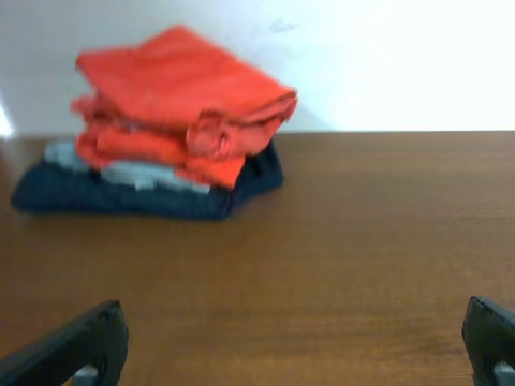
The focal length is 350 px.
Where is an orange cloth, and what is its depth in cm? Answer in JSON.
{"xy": [107, 144], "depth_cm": 36.3}
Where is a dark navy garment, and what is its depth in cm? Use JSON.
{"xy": [55, 189], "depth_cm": 39.9}
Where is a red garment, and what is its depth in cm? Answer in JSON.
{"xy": [174, 85], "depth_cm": 38.9}
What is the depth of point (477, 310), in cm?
8.9
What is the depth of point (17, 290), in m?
0.318
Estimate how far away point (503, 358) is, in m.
0.078
